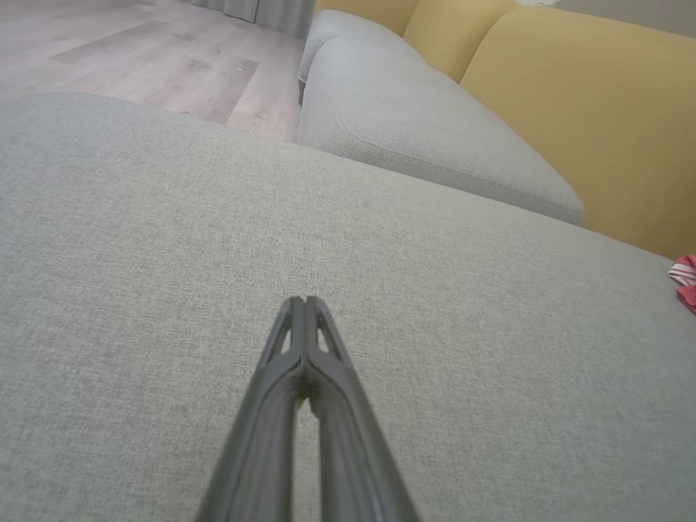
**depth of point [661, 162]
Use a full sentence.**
Measured from the camera, point [661, 162] is 714 mm away.

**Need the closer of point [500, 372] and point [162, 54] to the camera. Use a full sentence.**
When point [500, 372] and point [162, 54] are compared by distance to the camera, the closer is point [500, 372].

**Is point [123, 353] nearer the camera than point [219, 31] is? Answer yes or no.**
yes

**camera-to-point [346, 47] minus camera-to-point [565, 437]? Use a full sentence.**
The depth of point [346, 47] exceeds that of point [565, 437] by 1011 mm.

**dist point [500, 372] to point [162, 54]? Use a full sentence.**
Going straight from point [500, 372] to point [162, 54] covers 2055 mm.

